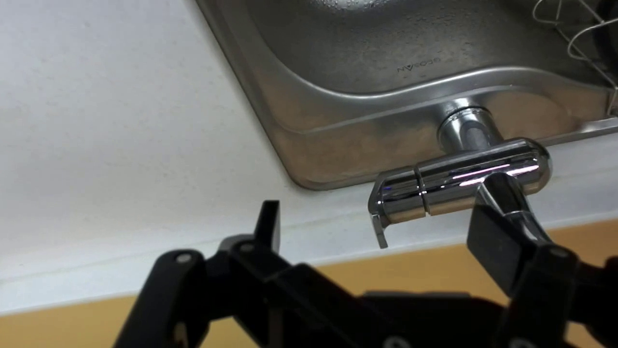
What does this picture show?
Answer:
It shows a close view of a metal sink and chrome faucet on a white counter, with a black gripper in the foreground.
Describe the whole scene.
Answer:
A black gripper reaches in from the bottom of the view, over the edge of a white countertop. A stainless steel sink with a shiny chrome faucet is set into the counter, and part of a wire rack shows at the upper right. A yellowish-orange surface lies beyond the counter's edge along the bottom.
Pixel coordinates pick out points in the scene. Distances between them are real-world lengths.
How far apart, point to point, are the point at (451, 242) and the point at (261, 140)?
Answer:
23.3 centimeters
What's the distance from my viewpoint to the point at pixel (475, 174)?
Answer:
29.4 centimeters
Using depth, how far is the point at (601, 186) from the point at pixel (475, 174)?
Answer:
19.3 centimeters
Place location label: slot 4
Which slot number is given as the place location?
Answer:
Slot 4
